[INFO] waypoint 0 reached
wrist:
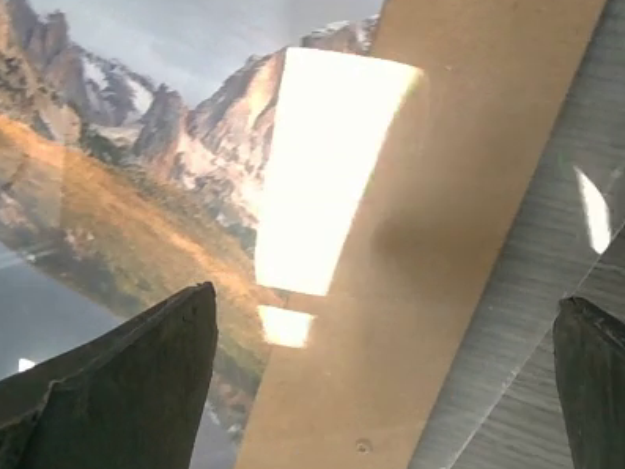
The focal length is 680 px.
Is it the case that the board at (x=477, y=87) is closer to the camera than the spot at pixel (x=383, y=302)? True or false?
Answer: true
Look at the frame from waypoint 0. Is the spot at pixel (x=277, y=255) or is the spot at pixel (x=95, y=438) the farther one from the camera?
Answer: the spot at pixel (x=277, y=255)
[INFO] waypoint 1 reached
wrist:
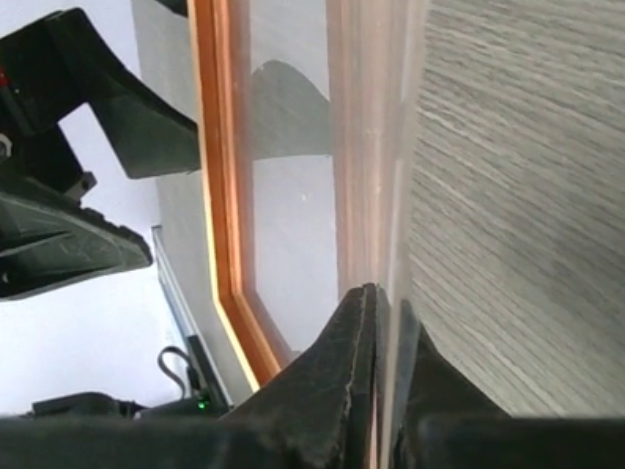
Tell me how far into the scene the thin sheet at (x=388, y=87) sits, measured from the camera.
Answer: 19.8 cm
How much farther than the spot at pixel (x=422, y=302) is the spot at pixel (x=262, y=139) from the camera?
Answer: 12.5 cm
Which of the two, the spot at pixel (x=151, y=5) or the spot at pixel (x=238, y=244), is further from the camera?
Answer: the spot at pixel (x=151, y=5)
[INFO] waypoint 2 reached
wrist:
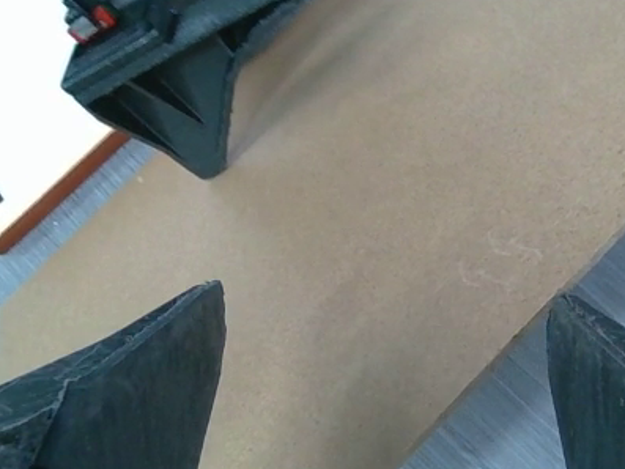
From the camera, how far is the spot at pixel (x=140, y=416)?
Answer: 10.8 cm
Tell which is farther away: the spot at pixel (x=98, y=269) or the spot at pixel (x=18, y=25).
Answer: the spot at pixel (x=18, y=25)
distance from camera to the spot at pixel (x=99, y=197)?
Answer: 41.7 cm
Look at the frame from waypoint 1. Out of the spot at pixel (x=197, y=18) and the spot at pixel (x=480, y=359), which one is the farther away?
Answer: the spot at pixel (x=197, y=18)
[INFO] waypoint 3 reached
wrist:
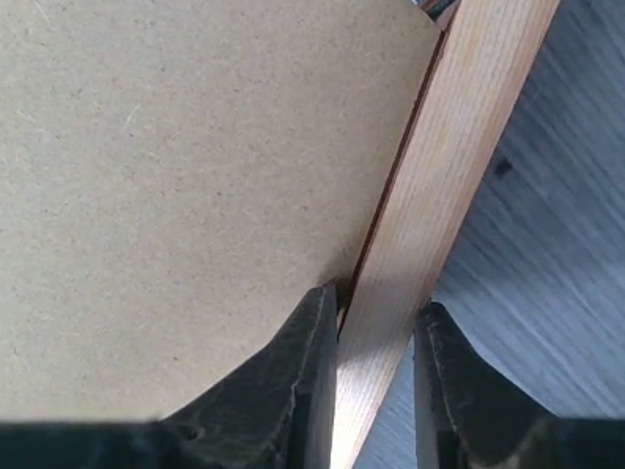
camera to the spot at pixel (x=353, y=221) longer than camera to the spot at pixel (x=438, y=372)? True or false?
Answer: true
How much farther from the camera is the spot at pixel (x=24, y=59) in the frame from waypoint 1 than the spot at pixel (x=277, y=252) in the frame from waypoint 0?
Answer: 17.8 cm
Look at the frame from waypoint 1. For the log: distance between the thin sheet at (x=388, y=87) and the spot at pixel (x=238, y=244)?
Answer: 21.6 cm
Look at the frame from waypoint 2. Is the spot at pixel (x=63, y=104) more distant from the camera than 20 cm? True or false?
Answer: true
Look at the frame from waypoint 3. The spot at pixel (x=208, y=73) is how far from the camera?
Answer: 13.3 cm
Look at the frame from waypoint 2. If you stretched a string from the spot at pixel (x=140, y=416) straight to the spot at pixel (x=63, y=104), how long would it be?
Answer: 36.0 cm
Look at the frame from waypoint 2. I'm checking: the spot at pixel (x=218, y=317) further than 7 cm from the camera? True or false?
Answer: true
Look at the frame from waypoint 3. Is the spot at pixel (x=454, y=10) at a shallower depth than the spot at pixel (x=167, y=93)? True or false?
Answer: true
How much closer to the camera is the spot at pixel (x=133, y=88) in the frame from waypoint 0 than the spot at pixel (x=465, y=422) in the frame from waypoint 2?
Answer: 14.3 cm
